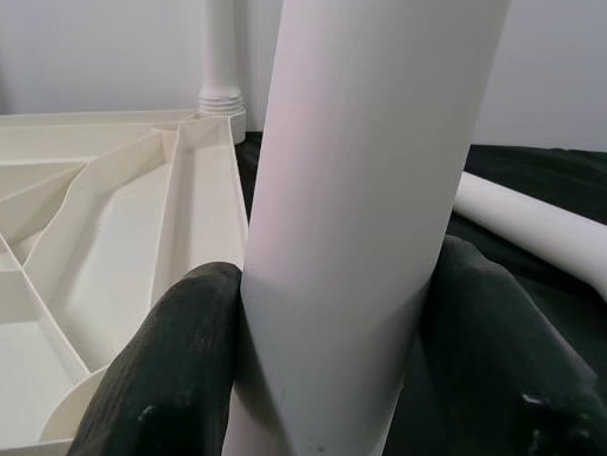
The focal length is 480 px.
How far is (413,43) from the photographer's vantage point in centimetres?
6.3

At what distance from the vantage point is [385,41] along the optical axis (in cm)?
6.4

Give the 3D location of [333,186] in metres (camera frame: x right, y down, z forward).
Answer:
(0.004, -0.006, 0.068)

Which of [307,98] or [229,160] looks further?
[229,160]

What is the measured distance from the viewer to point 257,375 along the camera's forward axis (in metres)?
0.080

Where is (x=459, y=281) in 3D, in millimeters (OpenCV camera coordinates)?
(25, 8, 76)

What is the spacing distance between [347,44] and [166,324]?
47mm

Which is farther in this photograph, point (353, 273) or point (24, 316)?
point (24, 316)

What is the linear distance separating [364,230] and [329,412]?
0.105 feet

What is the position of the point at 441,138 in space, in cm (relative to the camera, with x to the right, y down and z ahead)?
(2.0, -1.3, 6.9)

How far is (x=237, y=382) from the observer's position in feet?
0.275

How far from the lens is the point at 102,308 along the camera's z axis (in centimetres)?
24.2

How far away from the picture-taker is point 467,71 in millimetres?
67

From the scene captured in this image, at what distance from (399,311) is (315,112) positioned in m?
0.034

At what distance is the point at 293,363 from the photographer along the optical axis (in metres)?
0.076

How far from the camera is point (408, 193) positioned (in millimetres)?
70

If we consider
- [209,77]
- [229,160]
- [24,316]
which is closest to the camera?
[24,316]

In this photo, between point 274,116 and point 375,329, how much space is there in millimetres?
37

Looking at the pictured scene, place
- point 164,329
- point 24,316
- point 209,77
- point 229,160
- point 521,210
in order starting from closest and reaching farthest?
point 164,329
point 24,316
point 521,210
point 229,160
point 209,77

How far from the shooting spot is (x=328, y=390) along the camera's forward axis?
7.7 cm

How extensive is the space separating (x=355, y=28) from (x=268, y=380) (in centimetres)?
5.6

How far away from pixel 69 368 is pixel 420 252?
18.6cm
